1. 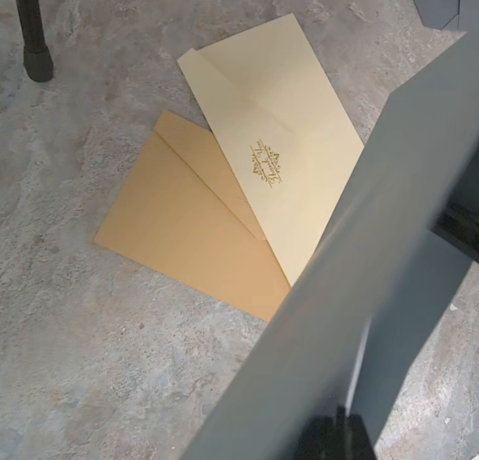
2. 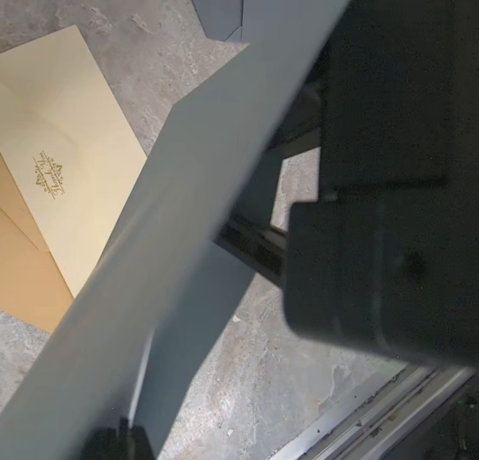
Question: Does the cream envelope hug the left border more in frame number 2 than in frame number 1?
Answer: yes

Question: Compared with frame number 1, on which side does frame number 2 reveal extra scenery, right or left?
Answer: right

